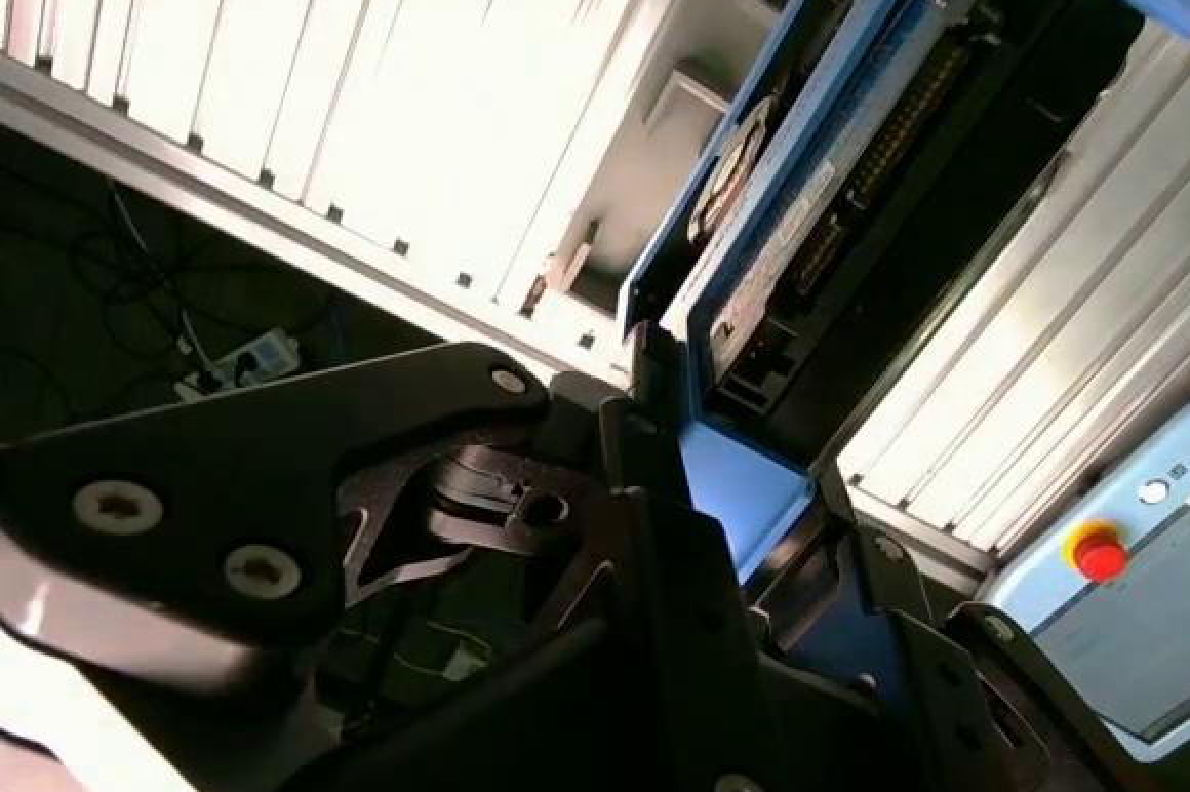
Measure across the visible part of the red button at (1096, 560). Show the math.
Actual size ≈ 3.0 cm
Edges: (1083, 574), (1118, 539)
Apparent size = √((1118 - 1083)² + (574 - 539)²) = 49 px
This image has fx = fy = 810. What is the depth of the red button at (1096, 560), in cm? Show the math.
Distance from the camera = focal length · actual size / apparent size = 810 · 3.0 / 49 = 49.6 cm
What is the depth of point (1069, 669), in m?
0.573
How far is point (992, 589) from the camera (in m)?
0.546
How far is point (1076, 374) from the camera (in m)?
0.497
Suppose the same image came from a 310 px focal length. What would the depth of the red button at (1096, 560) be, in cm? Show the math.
Distance from the camera = focal length · actual size / apparent size = 310 · 3.0 / 49 = 19.0 cm
